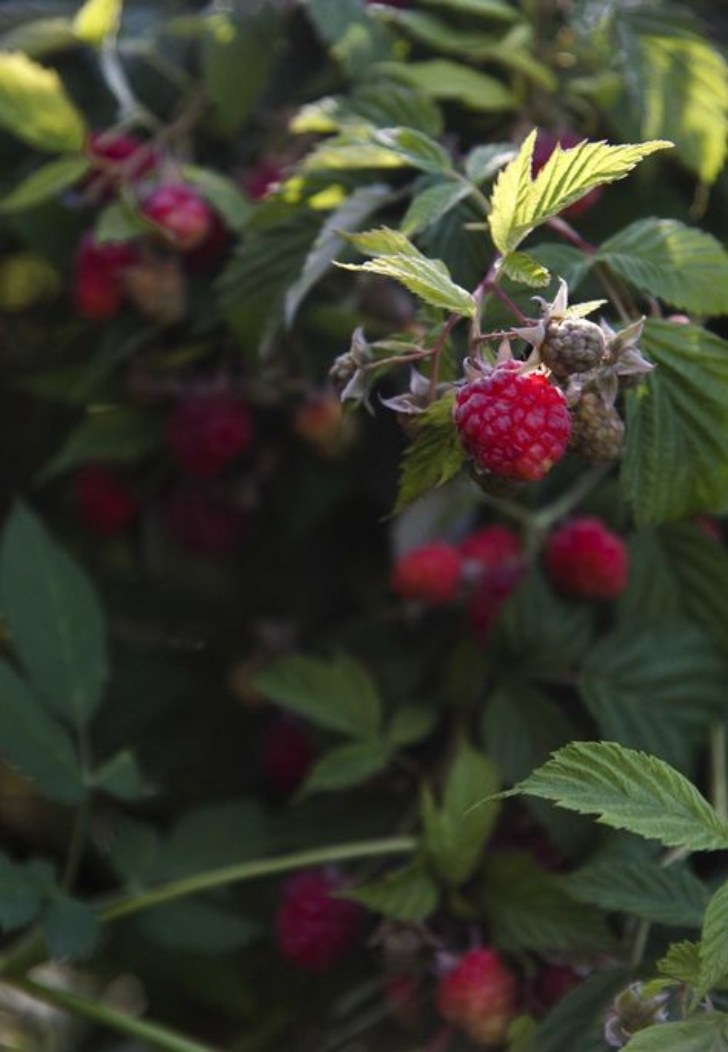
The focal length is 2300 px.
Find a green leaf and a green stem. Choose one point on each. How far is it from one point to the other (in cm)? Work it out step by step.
Green leaf: pixel (554, 183), depth ≈ 36.9 cm
Green stem: pixel (256, 871), depth ≈ 47.6 cm
Offset in the image plane ≈ 13.7 cm
Depth offset = 47.6 - 36.9 = 10.7 cm
Straight-line distance = sqrt(offset in the image plane^2 + depth offset^2) = sqrt(13.7^2 + 10.7^2) = 17.4 cm
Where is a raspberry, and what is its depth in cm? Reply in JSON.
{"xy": [513, 423], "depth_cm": 34.9}
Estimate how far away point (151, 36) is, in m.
0.572
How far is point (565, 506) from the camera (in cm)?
51.7
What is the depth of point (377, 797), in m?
0.531
